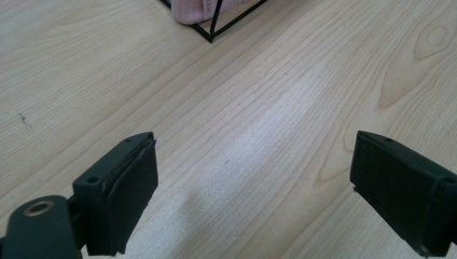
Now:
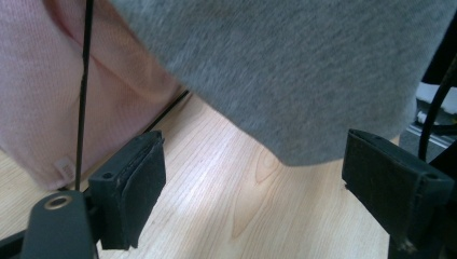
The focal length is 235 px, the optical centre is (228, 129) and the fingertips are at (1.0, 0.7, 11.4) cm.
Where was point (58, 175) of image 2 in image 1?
[200, 3]
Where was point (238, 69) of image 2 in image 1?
out of view
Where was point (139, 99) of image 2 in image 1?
out of view
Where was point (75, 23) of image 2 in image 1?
out of view
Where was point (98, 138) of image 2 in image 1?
out of view
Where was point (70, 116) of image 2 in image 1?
out of view
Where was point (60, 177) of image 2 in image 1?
[201, 7]
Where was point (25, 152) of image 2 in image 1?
out of view
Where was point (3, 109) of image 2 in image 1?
out of view
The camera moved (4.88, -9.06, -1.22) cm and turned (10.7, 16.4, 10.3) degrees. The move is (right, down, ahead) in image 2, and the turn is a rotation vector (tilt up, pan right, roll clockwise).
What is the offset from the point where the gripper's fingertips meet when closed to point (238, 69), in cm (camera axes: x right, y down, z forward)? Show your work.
Match in image 1: out of view, so can't triangulate
Estimated depth ≈ 11.7 cm
Right of the camera = (x - centre x) × depth / focal length = (238 - 228) × 11.7 / 235 = 0.5 cm
Down from the camera = (y - centre y) × depth / focal length = (69 - 129) × 11.7 / 235 = -3.0 cm
Offset = (right, down, depth) - fingertips = (0.5, -3.0, 11.7) - (1.0, 0.7, 11.4) = (-0.5, -3.7, 0.3) cm
Would closing now pinch that exact spot? no
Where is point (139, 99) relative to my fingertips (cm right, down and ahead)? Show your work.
Match in image 1: out of view, so can't triangulate
Estimated depth ≈ 21.2 cm
Right of the camera = (x - centre x) × depth / focal length = (139 - 228) × 21.2 / 235 = -8.0 cm
Down from the camera = (y - centre y) × depth / focal length = (99 - 129) × 21.2 / 235 = -2.7 cm
Offset = (right, down, depth) - fingertips = (-8.0, -2.7, 21.2) - (1.0, 0.7, 11.4) = (-9.0, -3.4, 9.8) cm
Would closing now pinch that exact spot? no
